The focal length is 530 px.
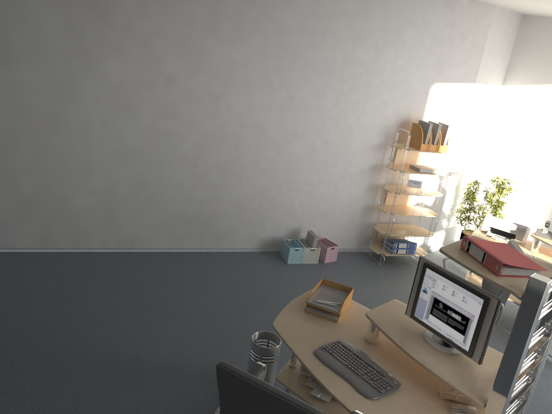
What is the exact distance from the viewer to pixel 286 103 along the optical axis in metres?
5.50

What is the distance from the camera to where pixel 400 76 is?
581 cm

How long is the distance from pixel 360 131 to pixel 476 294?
3.47m

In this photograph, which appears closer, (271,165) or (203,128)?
(203,128)

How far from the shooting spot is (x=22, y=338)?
383cm

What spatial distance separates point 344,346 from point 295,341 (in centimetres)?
28

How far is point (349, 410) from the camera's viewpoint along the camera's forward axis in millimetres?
2524

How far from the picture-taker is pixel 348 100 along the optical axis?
5.71 meters

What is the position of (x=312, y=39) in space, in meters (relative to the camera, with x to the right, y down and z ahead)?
(0.37, -1.70, 5.35)

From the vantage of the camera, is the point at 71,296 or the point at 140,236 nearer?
the point at 71,296

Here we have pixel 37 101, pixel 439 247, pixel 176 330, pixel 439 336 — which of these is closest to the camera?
pixel 439 336

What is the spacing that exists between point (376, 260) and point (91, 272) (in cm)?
321

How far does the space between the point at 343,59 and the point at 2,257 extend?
3914 millimetres

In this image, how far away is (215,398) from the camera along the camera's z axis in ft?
11.6

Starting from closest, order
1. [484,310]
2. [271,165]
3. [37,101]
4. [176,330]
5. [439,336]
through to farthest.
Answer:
[484,310]
[439,336]
[176,330]
[37,101]
[271,165]

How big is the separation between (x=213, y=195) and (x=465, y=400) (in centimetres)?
350

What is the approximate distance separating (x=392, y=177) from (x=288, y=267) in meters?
1.69

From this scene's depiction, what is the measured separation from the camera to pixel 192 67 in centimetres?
506

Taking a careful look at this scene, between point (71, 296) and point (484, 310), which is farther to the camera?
point (71, 296)

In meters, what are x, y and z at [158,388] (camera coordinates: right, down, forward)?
(-0.80, 1.23, 3.54)

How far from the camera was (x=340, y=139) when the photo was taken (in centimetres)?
584

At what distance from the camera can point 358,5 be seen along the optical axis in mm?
5378

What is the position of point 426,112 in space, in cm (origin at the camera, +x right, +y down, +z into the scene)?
(173, -108, 608)
